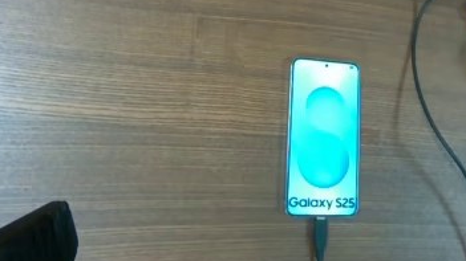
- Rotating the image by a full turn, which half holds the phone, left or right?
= right
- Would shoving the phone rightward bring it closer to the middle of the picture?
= no
